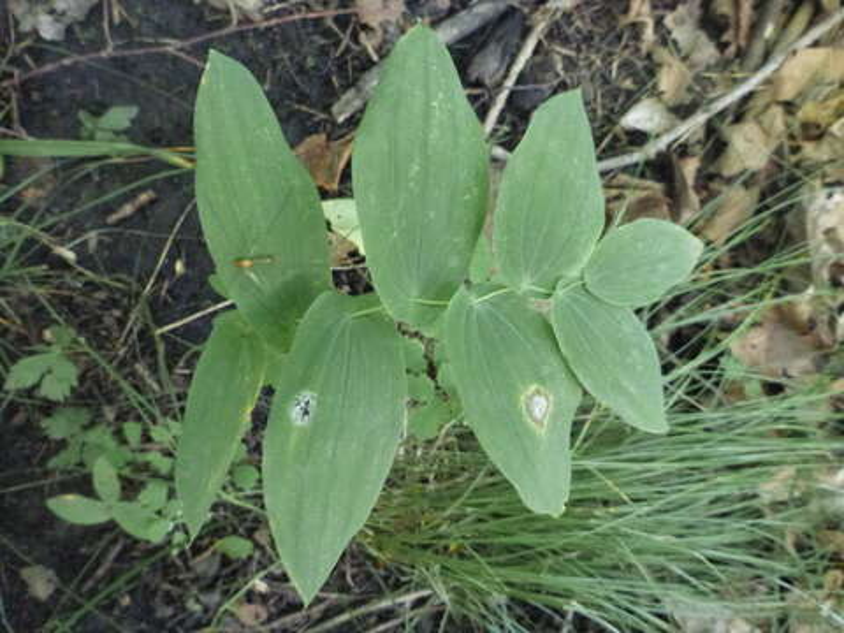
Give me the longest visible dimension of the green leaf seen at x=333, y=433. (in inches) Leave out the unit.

3.6

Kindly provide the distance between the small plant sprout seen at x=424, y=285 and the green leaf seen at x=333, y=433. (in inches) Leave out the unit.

2.2

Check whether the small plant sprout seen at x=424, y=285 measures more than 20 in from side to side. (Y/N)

N.

